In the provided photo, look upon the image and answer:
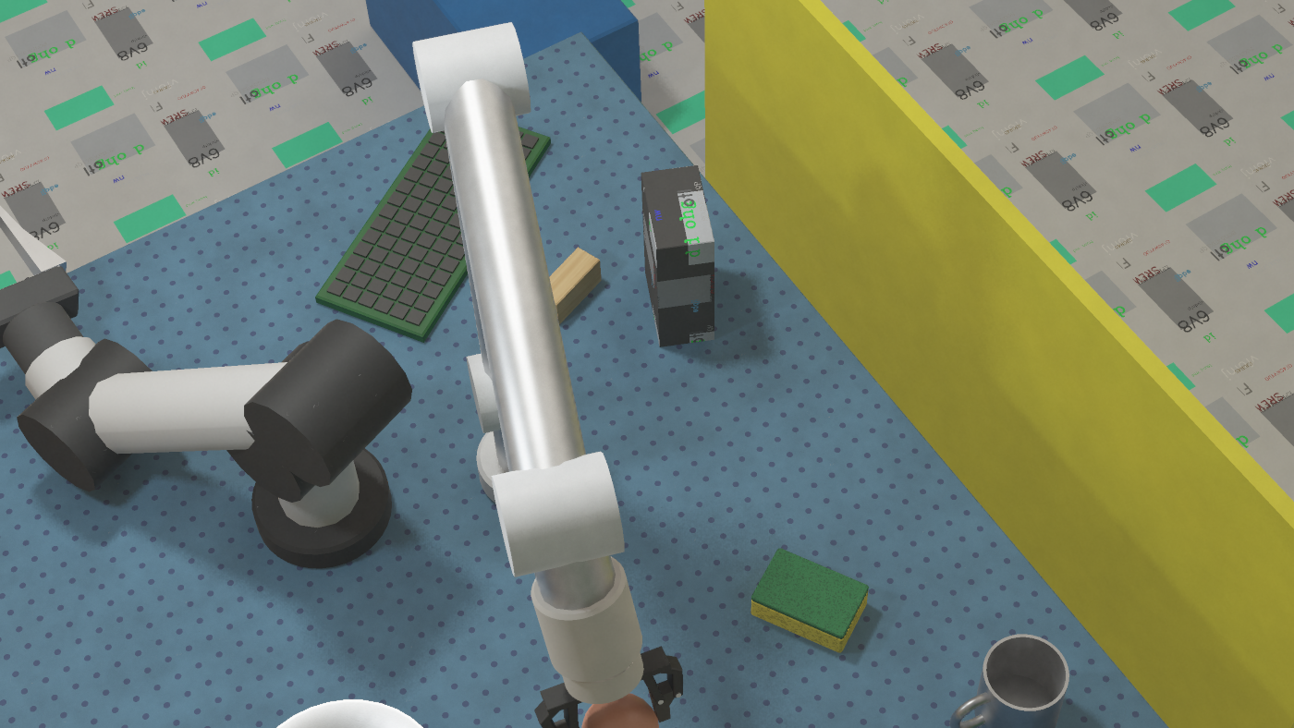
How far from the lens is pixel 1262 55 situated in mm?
3487

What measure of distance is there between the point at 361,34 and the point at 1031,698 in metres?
1.94

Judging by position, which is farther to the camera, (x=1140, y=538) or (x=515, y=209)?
(x=1140, y=538)

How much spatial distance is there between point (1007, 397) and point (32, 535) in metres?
1.05

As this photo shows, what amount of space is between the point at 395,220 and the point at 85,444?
1.472 ft

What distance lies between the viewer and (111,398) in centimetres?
207.8

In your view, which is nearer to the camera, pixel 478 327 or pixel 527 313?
pixel 527 313

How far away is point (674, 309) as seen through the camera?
7.301 feet

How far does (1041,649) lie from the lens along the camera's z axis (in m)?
1.99

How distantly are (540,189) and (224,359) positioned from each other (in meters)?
0.40

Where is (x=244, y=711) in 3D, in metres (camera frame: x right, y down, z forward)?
(-0.378, 0.327, 2.047)

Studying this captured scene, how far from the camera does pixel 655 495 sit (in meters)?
2.17

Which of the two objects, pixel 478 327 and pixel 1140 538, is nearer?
pixel 478 327

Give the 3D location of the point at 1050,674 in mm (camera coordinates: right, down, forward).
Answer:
(372, 287, 2010)

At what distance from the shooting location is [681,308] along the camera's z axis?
7.303ft

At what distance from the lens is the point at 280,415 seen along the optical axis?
189.1 centimetres

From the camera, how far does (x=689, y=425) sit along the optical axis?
2.22 meters
